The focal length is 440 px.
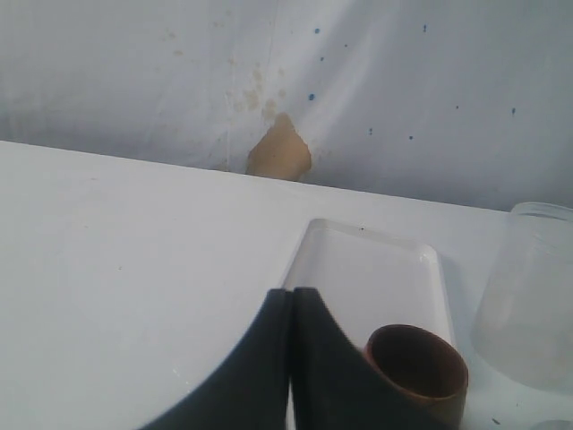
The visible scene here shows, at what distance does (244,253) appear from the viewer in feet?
1.74

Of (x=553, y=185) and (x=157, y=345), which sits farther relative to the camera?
(x=553, y=185)

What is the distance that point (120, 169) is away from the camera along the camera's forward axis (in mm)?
702

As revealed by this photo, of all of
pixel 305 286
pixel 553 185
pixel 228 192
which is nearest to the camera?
pixel 305 286

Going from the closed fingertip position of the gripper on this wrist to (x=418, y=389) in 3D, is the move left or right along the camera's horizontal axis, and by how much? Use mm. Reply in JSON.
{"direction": "right", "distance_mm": 96}

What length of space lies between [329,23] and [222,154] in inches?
11.20

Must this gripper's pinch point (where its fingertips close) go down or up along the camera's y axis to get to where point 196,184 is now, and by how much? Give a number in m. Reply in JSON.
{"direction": "up", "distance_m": 0.049}

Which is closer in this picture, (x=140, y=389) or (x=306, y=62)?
(x=140, y=389)

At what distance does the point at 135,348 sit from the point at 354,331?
0.20 meters

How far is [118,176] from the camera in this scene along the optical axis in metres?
0.68

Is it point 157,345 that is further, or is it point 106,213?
point 106,213

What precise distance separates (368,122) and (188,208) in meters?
0.34

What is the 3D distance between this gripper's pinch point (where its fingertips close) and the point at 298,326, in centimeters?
2.5

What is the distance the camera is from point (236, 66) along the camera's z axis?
722 mm

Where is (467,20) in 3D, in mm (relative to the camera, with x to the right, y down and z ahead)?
(276, -264, 673)

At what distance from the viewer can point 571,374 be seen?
0.40 meters

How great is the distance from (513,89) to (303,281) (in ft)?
1.62

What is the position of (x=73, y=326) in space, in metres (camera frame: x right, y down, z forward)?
(-0.185, 0.115, 0.390)

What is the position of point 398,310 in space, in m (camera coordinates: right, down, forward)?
(0.119, 0.121, 0.465)

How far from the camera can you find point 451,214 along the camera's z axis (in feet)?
2.35

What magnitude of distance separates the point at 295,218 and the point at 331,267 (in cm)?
13.0

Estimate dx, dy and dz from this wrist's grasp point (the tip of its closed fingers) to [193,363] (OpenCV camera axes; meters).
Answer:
(-0.078, 0.108, 0.251)

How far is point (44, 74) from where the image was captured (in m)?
0.75

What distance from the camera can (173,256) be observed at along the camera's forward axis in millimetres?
505

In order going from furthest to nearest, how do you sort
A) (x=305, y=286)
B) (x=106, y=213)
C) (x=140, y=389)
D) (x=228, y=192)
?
(x=228, y=192) > (x=106, y=213) > (x=305, y=286) > (x=140, y=389)

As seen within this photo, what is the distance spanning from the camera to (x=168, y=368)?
362 millimetres

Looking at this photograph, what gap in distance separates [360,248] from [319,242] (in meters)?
0.05
